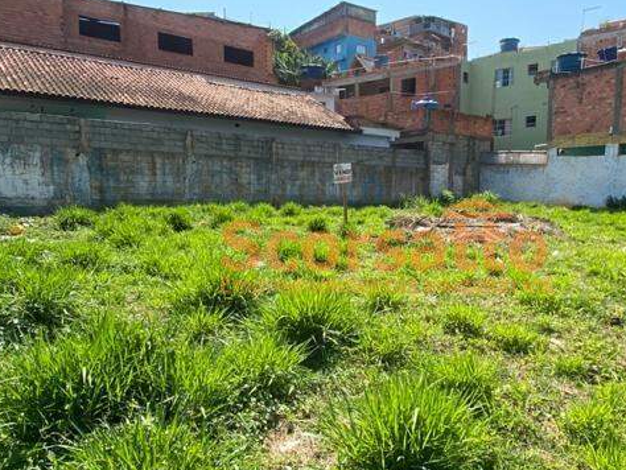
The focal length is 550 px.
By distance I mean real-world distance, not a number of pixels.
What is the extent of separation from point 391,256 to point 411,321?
334cm

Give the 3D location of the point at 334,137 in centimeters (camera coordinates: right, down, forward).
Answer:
(99, -371, 2126)

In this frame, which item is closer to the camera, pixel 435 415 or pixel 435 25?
pixel 435 415

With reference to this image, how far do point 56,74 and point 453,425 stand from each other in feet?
58.3

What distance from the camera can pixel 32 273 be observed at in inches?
204

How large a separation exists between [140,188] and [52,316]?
9489 mm

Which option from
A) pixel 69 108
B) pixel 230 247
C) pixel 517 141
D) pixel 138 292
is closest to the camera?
pixel 138 292

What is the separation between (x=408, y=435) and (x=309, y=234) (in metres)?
7.53

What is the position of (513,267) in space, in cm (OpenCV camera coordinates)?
(282, 45, 735)

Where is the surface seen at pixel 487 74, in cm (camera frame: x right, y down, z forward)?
(1017, -918, 3065)

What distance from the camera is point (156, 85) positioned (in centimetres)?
1922

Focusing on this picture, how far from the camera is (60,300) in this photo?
16.2ft

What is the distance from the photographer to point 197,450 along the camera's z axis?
2.68 m

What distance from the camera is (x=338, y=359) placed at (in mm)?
4286

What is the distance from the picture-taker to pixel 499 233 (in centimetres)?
1096

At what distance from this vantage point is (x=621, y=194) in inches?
688

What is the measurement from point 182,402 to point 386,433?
1265 mm

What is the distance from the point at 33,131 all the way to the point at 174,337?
33.4ft

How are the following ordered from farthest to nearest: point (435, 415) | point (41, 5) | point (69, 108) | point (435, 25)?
point (435, 25) > point (41, 5) > point (69, 108) > point (435, 415)

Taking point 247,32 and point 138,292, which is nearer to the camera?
point 138,292

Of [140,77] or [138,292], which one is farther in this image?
[140,77]

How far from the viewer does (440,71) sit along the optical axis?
1179 inches

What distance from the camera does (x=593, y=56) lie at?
27.4m
